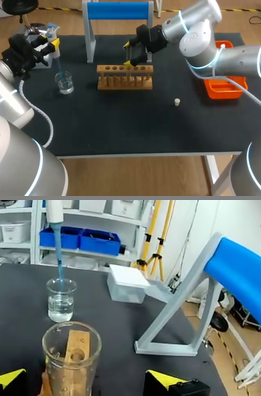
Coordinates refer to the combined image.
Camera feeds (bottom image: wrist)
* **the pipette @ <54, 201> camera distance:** 8.6 in
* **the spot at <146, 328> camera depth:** 16.3 in
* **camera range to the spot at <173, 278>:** 101.5 in
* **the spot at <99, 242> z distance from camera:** 63.0 in
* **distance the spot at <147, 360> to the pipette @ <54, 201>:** 13.5 in
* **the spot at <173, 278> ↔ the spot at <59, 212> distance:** 97.7 in
